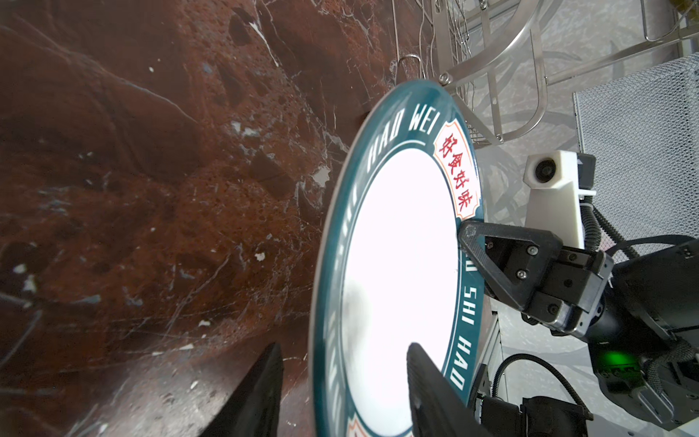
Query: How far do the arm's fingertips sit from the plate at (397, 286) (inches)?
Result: 1.9 inches.
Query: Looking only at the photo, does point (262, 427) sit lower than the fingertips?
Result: Yes.
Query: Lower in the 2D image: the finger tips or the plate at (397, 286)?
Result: The finger tips.
